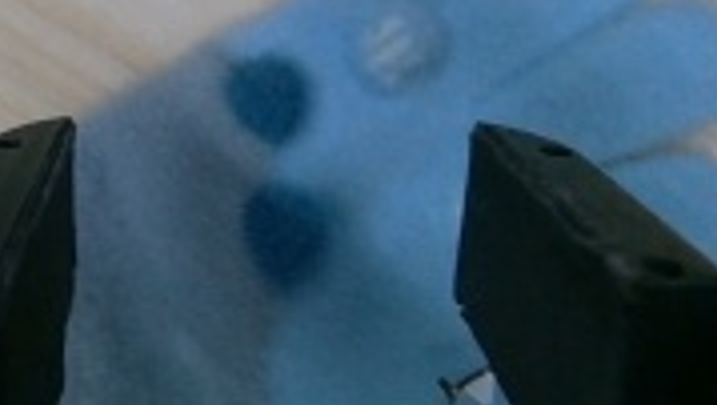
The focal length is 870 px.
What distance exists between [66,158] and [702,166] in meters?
0.098

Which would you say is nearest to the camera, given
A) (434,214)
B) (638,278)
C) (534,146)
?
(638,278)

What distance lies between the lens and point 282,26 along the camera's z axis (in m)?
0.132

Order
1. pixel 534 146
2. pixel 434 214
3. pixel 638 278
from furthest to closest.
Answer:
pixel 434 214, pixel 534 146, pixel 638 278

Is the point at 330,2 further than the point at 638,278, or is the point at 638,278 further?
the point at 330,2

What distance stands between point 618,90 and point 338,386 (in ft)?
0.203

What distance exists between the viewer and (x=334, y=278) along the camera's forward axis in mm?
134

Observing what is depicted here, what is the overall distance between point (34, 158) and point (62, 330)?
0.77 inches

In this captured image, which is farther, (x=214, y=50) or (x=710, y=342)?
(x=214, y=50)

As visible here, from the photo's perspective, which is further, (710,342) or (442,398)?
(442,398)

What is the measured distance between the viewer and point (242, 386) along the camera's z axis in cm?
13.1

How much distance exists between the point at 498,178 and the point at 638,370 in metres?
0.026

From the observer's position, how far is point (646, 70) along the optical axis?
0.467 ft

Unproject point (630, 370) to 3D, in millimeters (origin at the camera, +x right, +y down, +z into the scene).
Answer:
(21, 13, 76)

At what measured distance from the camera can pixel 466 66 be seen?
0.136 metres

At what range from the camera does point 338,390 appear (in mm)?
134

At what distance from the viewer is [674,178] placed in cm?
14.5

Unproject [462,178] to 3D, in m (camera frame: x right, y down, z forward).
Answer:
(0.014, -0.004, 0.129)

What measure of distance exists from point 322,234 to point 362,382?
23 mm

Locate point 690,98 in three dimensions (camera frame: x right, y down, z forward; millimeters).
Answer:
(50, -16, 144)

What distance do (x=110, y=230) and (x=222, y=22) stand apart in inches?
1.45

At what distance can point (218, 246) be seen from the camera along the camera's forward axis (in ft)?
0.428

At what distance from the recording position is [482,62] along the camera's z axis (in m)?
0.137
